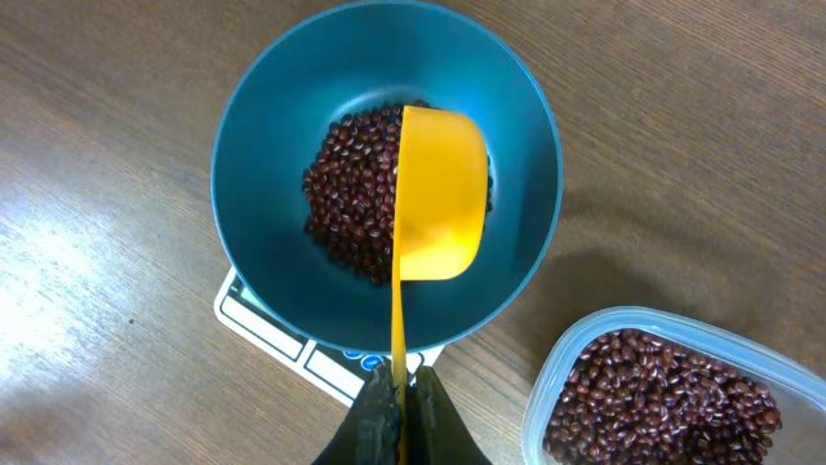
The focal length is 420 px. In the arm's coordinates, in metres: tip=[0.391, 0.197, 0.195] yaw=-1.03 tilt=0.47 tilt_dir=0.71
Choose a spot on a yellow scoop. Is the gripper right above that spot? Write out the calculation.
Yellow scoop: pixel (431, 175)
Where the gripper would land: (432, 304)
Offset right in the image ≈ 0.004 m
Offset up in the image ≈ 0.053 m
Image right, in the arm's axes = (cos(yaw), sin(yaw)) = (cos(-1.03), sin(-1.03)) = (0.515, -0.857)
Image up, in the arm's axes = (-sin(yaw), cos(yaw)) = (0.857, 0.515)
Move = offset right × image right + offset up × image up = 0.004 × (0.515, -0.857) + 0.053 × (0.857, 0.515) = (0.047, 0.024) m
Target = tip + move = (0.391, 0.197) + (0.047, 0.024) = (0.438, 0.221) m
Length of the move = √(0.047² + 0.024²) = 0.053 m
Lined up (within 0.02 m)? 0.053 ≥ 0.02, so no
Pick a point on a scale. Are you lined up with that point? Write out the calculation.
Scale: pixel (333, 368)
Where the gripper would land: (432, 304)
Offset right in the image ≈ -0.070 m
Offset up in the image ≈ -0.052 m
Image right, in the arm's axes = (cos(yaw), sin(yaw)) = (cos(-1.03), sin(-1.03)) = (0.515, -0.857)
Image up, in the arm's axes = (-sin(yaw), cos(yaw)) = (0.857, 0.515)
Move = offset right × image right + offset up × image up = -0.070 × (0.515, -0.857) + (-0.052) × (0.857, 0.515) = (-0.081, 0.033) m
Target = tip + move = (0.391, 0.197) + (-0.081, 0.033) = (0.310, 0.230) m
Length of the move = √((-0.081)² + 0.033²) = 0.087 m
Lined up (within 0.02 m)? 0.087 ≥ 0.02, so no
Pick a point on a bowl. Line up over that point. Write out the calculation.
Bowl: pixel (374, 53)
Where the gripper would land: (432, 304)
Offset right in the image ≈ -0.032 m
Offset up in the image ≈ 0.138 m
Image right, in the arm's axes = (cos(yaw), sin(yaw)) = (cos(-1.03), sin(-1.03)) = (0.515, -0.857)
Image up, in the arm's axes = (-sin(yaw), cos(yaw)) = (0.857, 0.515)
Move = offset right × image right + offset up × image up = -0.032 × (0.515, -0.857) + 0.138 × (0.857, 0.515) = (0.102, 0.098) m
Target = tip + move = (0.391, 0.197) + (0.102, 0.098) = (0.493, 0.295) m
Length of the move = √(0.102² + 0.098²) = 0.141 m
Lined up before the move (within 0.02 m)? 0.141 ≥ 0.02, so no
